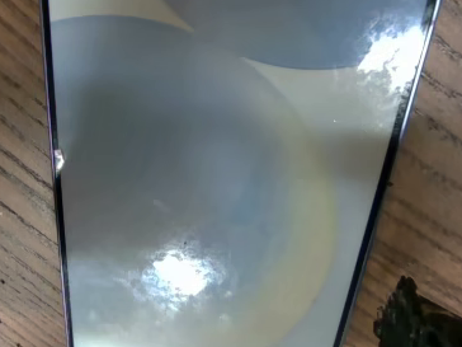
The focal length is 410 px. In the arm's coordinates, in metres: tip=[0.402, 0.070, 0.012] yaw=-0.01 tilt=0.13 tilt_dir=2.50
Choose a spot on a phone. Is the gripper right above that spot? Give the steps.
Phone: at (237, 43)
Where the gripper would land: (195, 284)
Error right in the image ≈ 0.008 m
Error up in the image ≈ 0.058 m
Image right, in the arm's axes = (cos(yaw), sin(yaw)) = (cos(-0.01), sin(-0.01)) = (1.000, -0.010)
Image up, in the arm's axes = (-sin(yaw), cos(yaw)) = (0.010, 1.000)
Move = error right * image right + error up * image up = 0.008 * (1.000, -0.010) + 0.058 * (0.010, 1.000) = (0.009, 0.058) m
New position = tip + move = (0.402, 0.070) + (0.009, 0.058) = (0.411, 0.128) m
Distance to move = sqrt(0.009^2 + 0.058^2) = 0.059 m
Lined up (within 0.02 m)? 0.059 >= 0.02, so no
